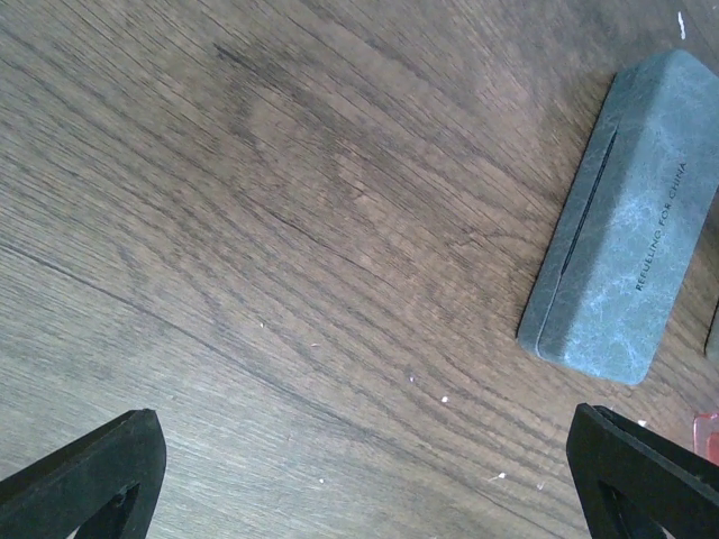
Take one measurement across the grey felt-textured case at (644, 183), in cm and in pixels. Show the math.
Actual size ≈ 15.7 cm
Edges: (576, 368), (692, 56)
Apparent size = √((692 − 576)² + (368 − 56)²) = 333 px
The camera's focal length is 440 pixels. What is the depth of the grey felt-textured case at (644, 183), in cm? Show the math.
Distance = focal length × actual size / apparent size = 440 × 15.7 / 333 = 20.7 cm
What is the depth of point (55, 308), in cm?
15.4
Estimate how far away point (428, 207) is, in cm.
20.5
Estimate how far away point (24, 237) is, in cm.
14.7
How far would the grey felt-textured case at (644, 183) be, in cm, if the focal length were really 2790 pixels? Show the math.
Distance = focal length × actual size / apparent size = 2790 × 15.7 / 333 = 131.5 cm
